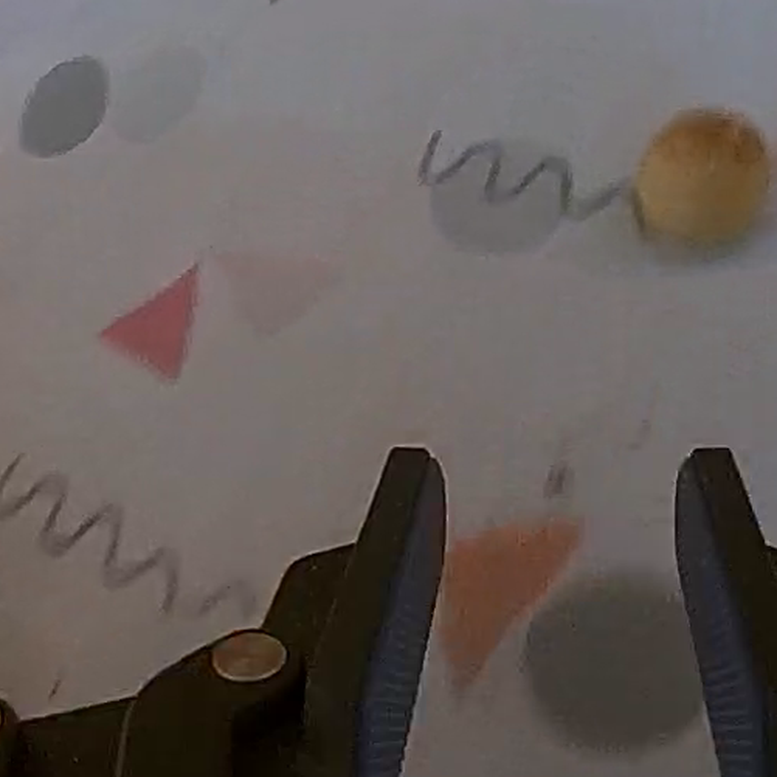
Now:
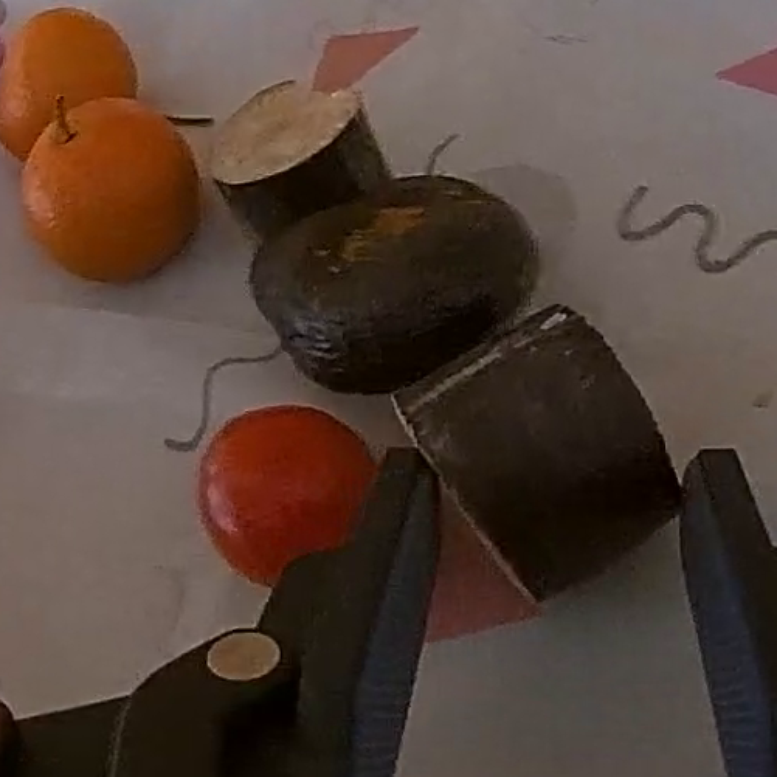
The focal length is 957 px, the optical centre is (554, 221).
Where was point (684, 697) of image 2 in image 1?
out of view
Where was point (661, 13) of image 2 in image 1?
[72, 255]
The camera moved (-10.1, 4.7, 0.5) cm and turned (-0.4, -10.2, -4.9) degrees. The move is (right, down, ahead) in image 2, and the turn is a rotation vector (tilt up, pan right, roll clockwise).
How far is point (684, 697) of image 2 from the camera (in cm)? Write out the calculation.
In image 1: out of view, so can't triangulate
Depth by eye ≈ 12.1 cm
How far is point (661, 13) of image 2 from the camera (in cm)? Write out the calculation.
In image 1: (72, 255)
Lens distortion: too large to triangulate
Depth by eye ≈ 21.8 cm
